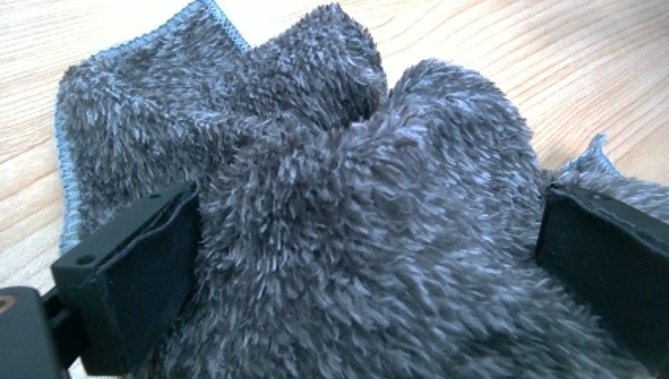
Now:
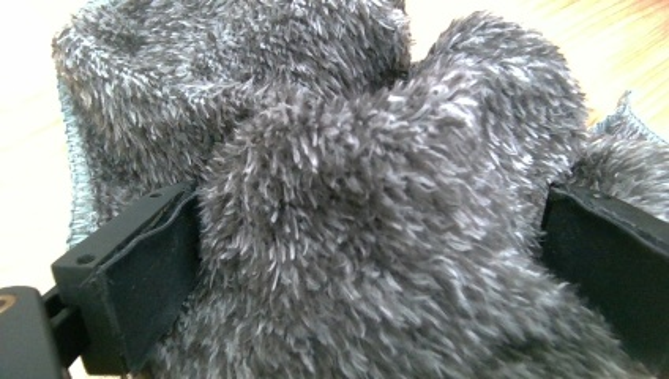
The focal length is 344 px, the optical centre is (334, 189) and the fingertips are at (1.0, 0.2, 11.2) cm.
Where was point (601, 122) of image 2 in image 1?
[573, 162]
